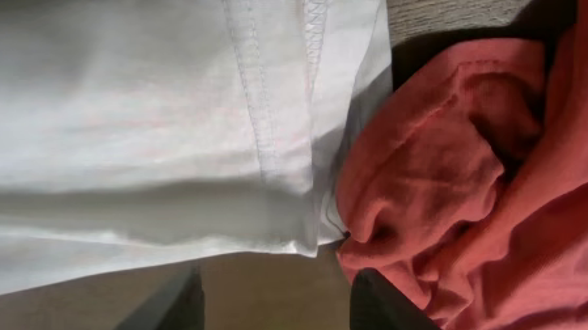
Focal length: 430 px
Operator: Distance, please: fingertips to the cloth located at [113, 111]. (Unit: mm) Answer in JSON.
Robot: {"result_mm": 74}
